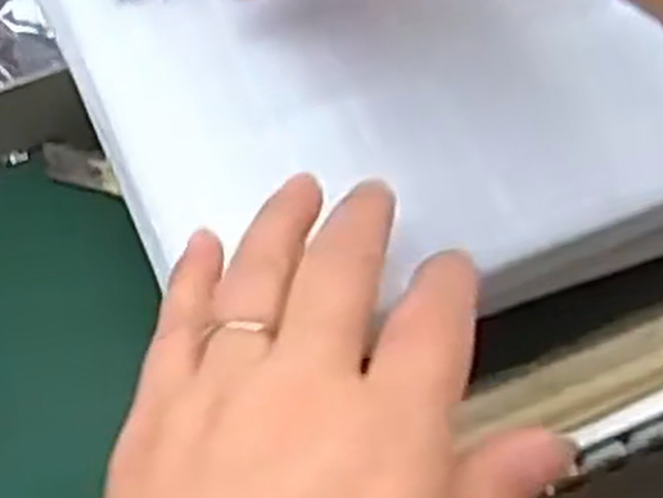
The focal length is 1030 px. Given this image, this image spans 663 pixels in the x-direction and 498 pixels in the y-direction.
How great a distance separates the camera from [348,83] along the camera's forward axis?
0.35 m

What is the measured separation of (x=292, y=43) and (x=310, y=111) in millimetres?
26

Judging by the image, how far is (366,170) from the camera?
341 millimetres

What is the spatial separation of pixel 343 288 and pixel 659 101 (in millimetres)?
152

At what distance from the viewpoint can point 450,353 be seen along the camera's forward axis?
0.26m

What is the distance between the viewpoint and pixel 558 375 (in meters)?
0.39

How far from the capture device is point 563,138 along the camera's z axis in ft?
1.14

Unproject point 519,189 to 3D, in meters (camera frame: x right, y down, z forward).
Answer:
(0.057, -0.020, 0.344)

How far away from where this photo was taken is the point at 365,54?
352mm

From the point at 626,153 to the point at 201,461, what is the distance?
0.19 m

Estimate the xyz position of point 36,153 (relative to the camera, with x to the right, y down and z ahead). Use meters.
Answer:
(-0.128, -0.041, 0.434)

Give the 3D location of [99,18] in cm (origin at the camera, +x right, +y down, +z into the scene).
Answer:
(-7.8, -7.8, 33.6)

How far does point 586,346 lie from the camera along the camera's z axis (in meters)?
0.40

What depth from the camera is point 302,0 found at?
354 mm

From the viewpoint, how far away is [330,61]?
34.9cm
